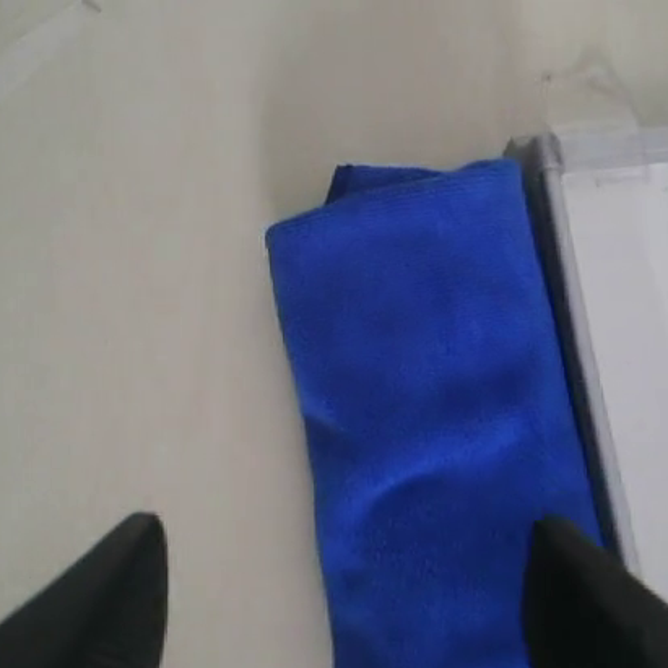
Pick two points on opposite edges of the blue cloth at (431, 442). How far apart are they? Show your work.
Actual size: about 7.9 cm
Edges: (310, 461), (574, 421)
Size in the image = sqrt((574 - 310)^2 + (461 - 421)^2) = 267 px
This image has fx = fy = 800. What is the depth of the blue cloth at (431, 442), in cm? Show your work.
Distance from the camera = focal length * actual size / size in the image = 800 * 7.9 / 267 = 23.7 cm
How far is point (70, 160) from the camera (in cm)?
28.4
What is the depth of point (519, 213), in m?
0.245
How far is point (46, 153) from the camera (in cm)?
28.4
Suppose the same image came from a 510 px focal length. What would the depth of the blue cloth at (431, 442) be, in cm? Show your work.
Distance from the camera = focal length * actual size / size in the image = 510 * 7.9 / 267 = 15.1 cm
